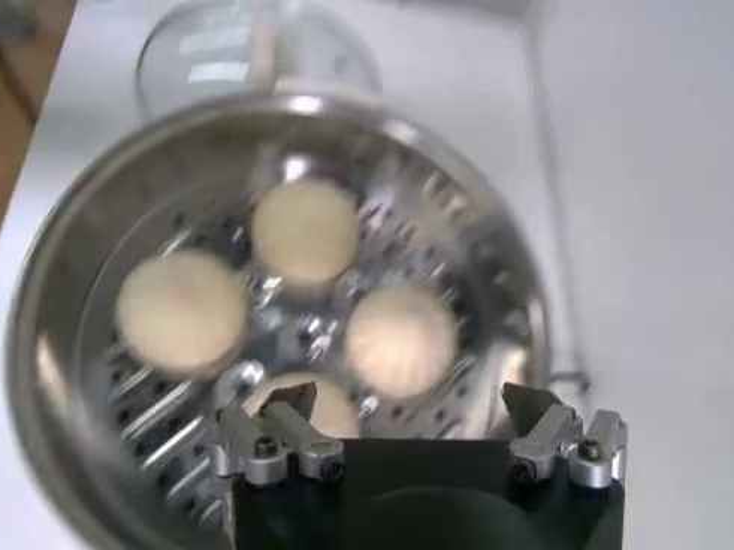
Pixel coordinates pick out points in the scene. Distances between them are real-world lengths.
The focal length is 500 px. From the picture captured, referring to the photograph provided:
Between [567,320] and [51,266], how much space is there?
49.9 cm

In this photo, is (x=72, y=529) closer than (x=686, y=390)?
Yes

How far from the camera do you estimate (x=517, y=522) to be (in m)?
0.126

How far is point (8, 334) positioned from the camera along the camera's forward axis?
241 millimetres

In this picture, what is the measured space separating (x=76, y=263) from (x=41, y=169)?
30.5cm

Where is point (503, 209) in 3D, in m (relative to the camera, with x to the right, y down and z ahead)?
(0.093, -0.044, 0.336)

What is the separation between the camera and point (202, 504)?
291mm

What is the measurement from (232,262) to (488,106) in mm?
470

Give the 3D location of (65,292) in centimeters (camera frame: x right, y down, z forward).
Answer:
(-17.3, 1.0, 29.0)

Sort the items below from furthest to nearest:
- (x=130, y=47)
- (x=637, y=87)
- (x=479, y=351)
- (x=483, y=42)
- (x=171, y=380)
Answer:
1. (x=483, y=42)
2. (x=130, y=47)
3. (x=637, y=87)
4. (x=479, y=351)
5. (x=171, y=380)

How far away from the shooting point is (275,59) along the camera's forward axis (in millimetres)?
559

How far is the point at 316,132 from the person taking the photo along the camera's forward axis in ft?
1.186

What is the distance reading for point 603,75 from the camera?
0.562 m

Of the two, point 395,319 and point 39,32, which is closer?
point 395,319

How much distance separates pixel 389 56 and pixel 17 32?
130.6cm

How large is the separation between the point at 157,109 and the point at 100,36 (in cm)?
13.2

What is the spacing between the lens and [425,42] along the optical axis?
2.306 feet

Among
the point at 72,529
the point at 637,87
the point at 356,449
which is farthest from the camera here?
the point at 637,87

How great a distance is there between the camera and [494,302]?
0.341 metres

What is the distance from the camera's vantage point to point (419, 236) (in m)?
0.383

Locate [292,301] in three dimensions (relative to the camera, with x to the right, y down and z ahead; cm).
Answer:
(-5.2, 1.8, 35.1)

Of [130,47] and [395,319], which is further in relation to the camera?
[130,47]

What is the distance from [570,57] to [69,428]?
667 millimetres
